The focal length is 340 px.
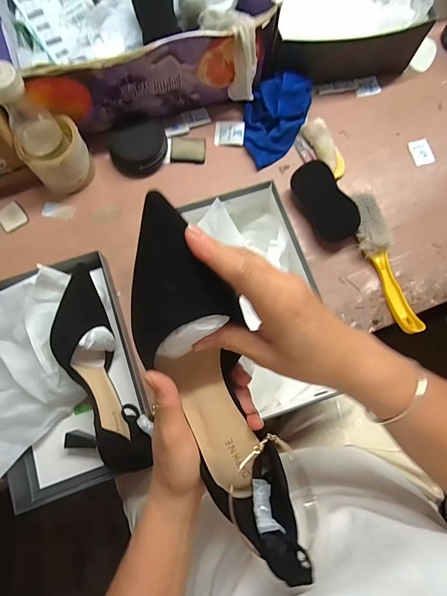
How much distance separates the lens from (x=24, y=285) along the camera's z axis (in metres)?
0.409

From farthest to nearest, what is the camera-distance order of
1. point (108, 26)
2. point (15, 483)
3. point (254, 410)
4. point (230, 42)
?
point (108, 26) → point (230, 42) → point (15, 483) → point (254, 410)

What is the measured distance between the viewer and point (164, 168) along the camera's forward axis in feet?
1.855

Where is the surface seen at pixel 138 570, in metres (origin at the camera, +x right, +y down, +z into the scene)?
(-0.067, 0.214, 0.266)

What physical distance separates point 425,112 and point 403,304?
36.2 cm

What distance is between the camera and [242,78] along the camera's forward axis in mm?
519

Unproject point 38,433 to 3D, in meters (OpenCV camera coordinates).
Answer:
(-0.248, 0.183, 0.454)

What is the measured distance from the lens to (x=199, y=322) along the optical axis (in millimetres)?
230

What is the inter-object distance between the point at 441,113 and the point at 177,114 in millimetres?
464

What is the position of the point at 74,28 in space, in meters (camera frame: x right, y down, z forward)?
(-0.253, -0.457, 0.573)

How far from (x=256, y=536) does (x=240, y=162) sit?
20.40 inches

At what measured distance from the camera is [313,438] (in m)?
0.482

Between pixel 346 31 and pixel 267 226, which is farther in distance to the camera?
pixel 346 31

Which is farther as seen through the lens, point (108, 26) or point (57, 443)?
point (108, 26)

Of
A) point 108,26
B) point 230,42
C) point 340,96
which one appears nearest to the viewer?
point 230,42

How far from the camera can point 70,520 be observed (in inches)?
42.71

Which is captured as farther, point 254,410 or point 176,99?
point 176,99

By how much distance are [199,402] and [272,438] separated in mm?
68

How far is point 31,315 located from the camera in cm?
41.9

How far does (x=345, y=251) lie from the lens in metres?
0.538

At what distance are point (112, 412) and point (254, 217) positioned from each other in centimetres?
34.1

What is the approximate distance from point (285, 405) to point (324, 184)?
33.5cm

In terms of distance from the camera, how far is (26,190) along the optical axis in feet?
1.790
